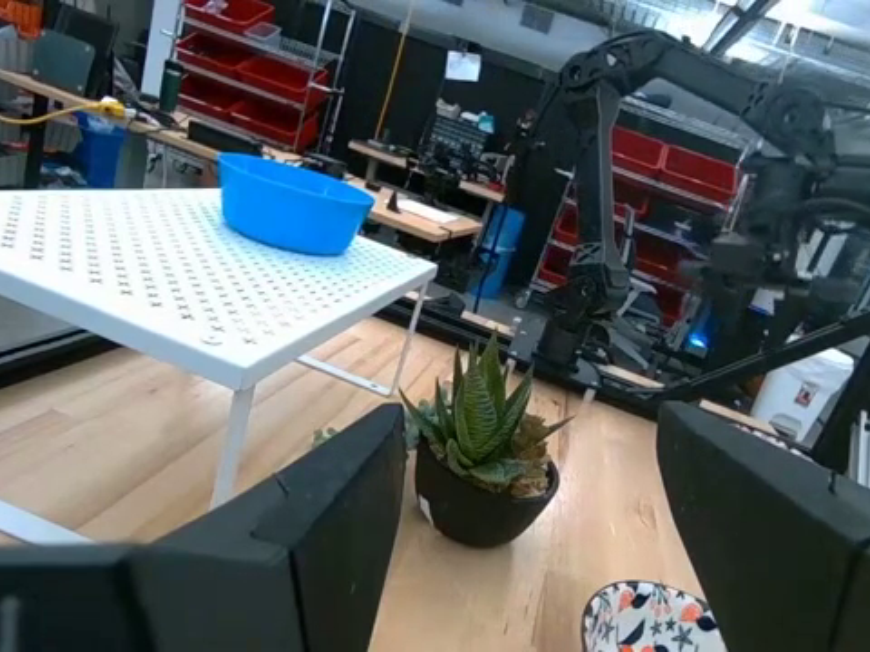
Query: Which direction, right or left, would a camera pan that heads away from the floral mini bowl located at (646,616)?
Result: left
Query: Which way, left or right, is the correct direction to pan the camera to centre the blue bowl located at (290,207)?
Result: left
